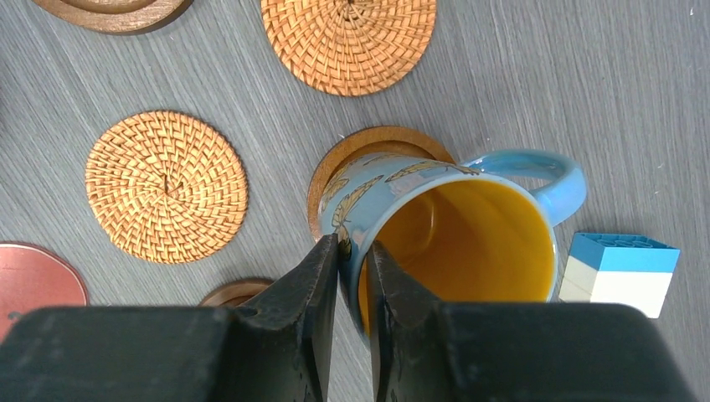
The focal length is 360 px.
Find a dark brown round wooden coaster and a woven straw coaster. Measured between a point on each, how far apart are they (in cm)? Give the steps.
Dark brown round wooden coaster: at (385, 138), depth ~ 23.6 cm
Woven straw coaster: at (166, 177), depth ~ 22.6 cm
Offset in the image plane ~ 14.1 cm
Depth offset = 23.6 - 22.6 = 1.0 cm
Straight-line distance = sqrt(offset in the image plane**2 + depth offset**2) = sqrt(14.1**2 + 1.0**2) = 14.1 cm
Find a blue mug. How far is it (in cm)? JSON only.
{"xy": [462, 225], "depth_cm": 19.4}
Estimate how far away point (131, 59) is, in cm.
21.3
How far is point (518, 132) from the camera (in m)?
0.259
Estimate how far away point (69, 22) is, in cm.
19.7
